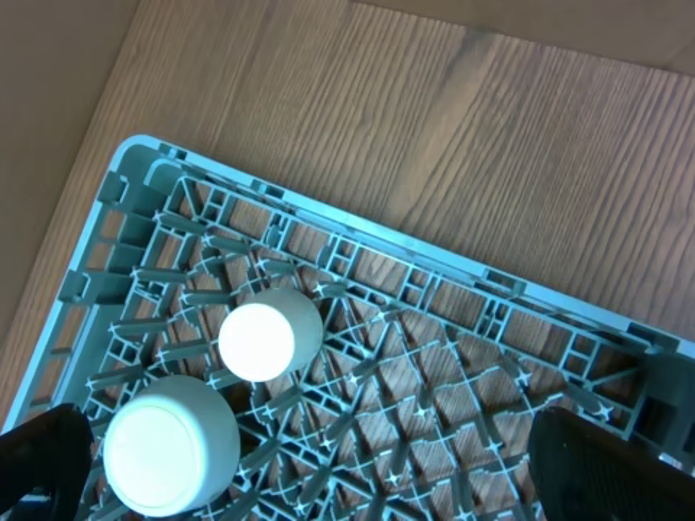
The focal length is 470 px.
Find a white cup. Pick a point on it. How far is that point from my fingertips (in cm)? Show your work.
Where the fingertips would meet: pixel (307, 430), depth ≈ 9.5 cm
White cup: pixel (173, 431), depth ≈ 38.2 cm
Ahead = object depth − fingertip depth = 38.2 − 9.5 = 28.7 cm
Right of the fingertips ≈ -11.1 cm
Down from the fingertips ≈ 10.7 cm
Distance = √(ahead² + right² + down²) = √(28.7² + (-11.1)² + 10.7²) = 32.6 cm
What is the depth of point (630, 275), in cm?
39.3
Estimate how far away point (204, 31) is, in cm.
52.8
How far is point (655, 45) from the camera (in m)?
0.380
